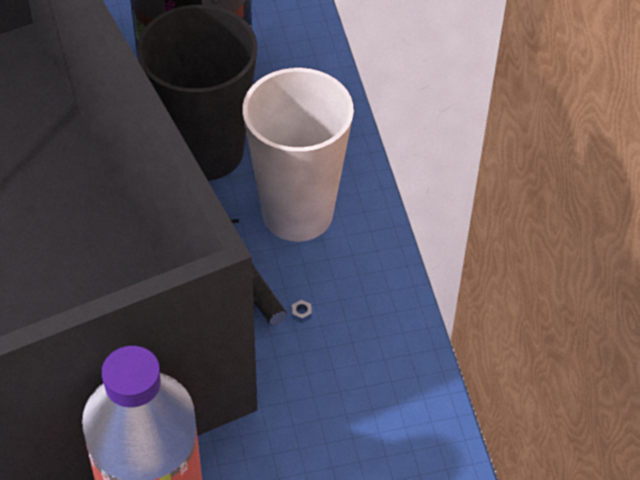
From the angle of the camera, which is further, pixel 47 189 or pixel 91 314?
pixel 47 189

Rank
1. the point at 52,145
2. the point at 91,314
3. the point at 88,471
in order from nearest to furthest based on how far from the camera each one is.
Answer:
the point at 91,314 < the point at 88,471 < the point at 52,145

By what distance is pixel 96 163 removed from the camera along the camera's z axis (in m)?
1.051

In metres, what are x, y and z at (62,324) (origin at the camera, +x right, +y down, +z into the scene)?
(-0.137, 0.045, 0.770)

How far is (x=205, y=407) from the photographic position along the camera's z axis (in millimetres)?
900

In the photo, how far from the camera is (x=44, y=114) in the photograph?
1078 millimetres

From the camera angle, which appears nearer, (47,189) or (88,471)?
(88,471)

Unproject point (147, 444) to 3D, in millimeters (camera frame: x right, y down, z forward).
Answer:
(-92, 110, 776)

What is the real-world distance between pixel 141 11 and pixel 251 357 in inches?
11.37

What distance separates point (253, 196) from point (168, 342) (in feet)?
0.773

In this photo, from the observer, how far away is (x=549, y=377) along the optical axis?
4.878ft

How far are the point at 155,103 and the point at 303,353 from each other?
8.03 inches

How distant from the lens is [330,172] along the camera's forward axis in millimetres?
956

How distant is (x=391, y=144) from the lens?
2.095 meters

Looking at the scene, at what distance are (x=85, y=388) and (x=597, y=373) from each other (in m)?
0.645

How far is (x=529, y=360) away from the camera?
5.080 ft

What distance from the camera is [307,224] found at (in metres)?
0.998

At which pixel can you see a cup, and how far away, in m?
[302,171], 0.940 m
